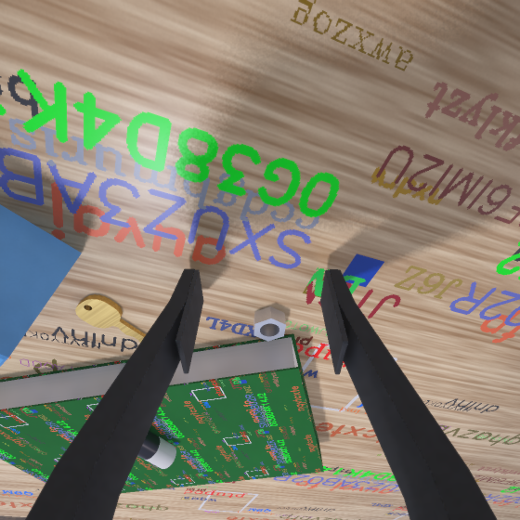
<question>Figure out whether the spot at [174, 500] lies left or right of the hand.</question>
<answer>left</answer>
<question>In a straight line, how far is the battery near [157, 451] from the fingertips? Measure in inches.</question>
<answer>5.3 inches</answer>
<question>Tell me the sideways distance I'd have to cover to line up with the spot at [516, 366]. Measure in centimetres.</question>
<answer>right 16.7 centimetres</answer>
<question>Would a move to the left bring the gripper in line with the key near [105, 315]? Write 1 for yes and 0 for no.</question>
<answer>1</answer>
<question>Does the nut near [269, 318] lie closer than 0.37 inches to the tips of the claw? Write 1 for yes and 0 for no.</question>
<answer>0</answer>
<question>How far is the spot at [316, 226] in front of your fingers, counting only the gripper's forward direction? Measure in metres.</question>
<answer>0.007 metres</answer>
